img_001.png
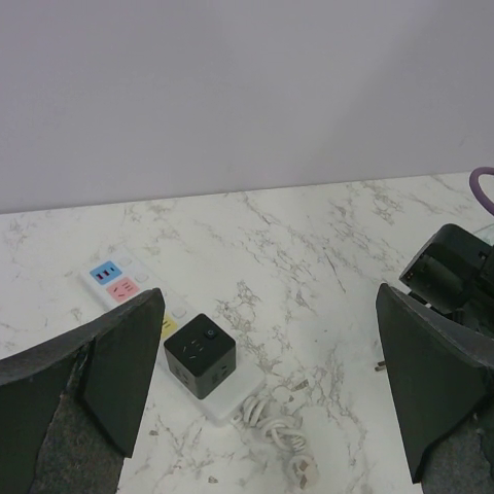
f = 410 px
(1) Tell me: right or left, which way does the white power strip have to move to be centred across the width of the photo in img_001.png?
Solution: Right
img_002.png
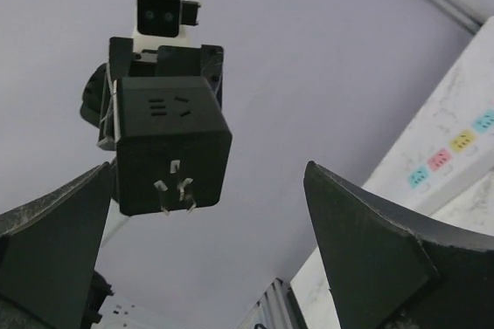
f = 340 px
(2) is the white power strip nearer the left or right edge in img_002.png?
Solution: Right
